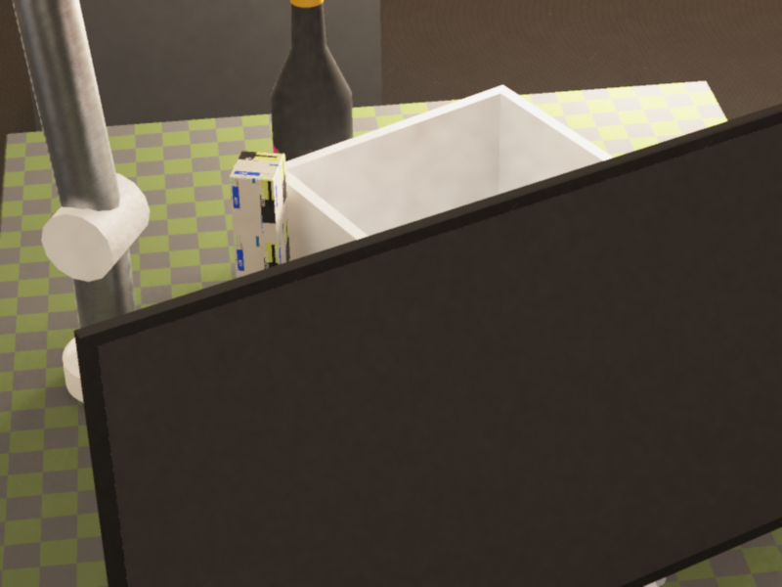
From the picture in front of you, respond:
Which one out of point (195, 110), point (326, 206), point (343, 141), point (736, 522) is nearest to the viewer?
point (736, 522)

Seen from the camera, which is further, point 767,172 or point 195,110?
point 195,110

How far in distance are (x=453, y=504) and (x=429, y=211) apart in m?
0.664

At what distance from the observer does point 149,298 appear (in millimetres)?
1839

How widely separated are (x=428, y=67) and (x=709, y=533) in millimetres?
2206

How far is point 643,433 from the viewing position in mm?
1263

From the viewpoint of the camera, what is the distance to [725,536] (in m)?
1.368

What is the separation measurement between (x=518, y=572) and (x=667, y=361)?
0.565 feet

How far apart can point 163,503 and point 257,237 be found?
23.52 inches

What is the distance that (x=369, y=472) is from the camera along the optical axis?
3.773ft

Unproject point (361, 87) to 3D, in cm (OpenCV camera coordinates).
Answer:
(-4.4, -30.5, 284.0)

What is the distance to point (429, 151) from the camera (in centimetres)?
179.4

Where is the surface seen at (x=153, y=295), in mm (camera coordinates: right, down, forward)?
(-228, 2, 1843)

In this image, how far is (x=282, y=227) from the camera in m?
1.671

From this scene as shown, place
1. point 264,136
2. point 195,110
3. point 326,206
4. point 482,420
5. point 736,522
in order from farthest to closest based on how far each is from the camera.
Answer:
point 195,110 > point 264,136 > point 326,206 > point 736,522 > point 482,420

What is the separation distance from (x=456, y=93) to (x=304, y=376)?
235.4cm

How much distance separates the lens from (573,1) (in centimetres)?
368.7

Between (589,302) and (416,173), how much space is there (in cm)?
64.4

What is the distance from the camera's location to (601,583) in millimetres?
1322

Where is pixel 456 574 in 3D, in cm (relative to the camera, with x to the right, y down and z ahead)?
(4.2, 18.1, 123.9)

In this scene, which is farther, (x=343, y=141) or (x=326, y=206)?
(x=343, y=141)

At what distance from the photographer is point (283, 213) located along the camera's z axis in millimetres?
1670

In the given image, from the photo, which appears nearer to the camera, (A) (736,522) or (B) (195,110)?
(A) (736,522)
